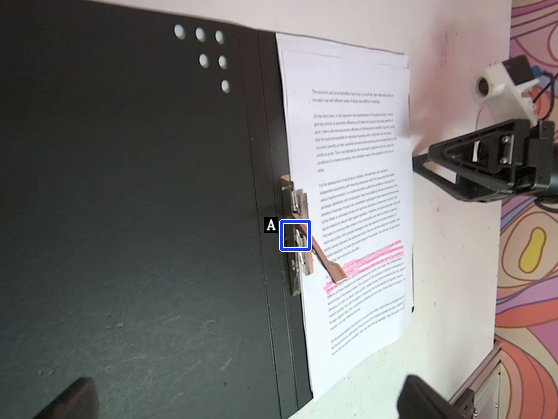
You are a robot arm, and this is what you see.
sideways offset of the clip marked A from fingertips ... right 49 millimetres
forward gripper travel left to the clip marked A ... 172 millimetres
